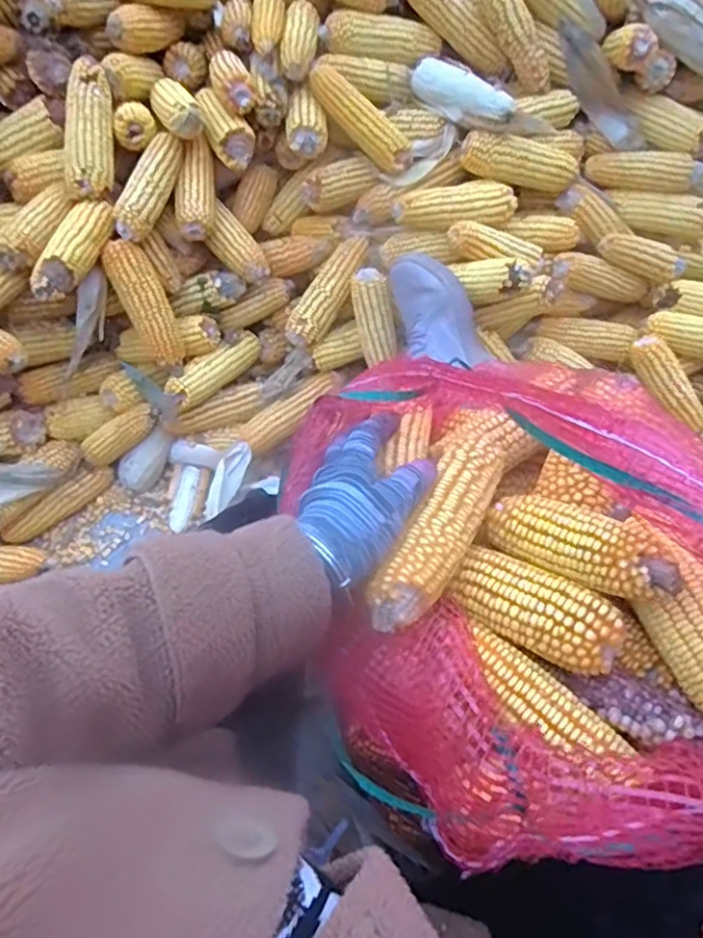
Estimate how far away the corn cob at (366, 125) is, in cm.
82.1
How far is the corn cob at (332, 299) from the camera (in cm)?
87.4
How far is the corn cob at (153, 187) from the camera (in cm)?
77.8
